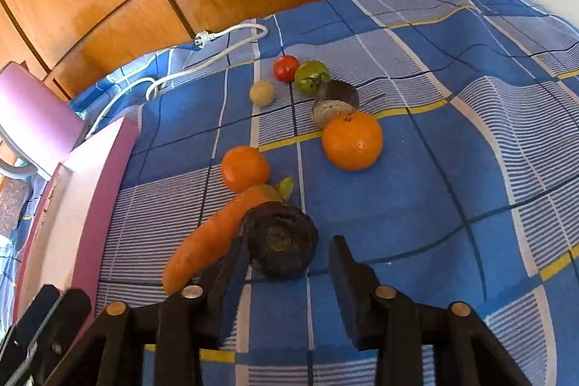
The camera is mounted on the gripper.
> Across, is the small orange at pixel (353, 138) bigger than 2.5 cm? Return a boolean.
True
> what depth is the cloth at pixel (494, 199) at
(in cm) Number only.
10.9
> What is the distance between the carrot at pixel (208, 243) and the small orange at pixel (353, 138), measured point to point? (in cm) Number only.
10.8
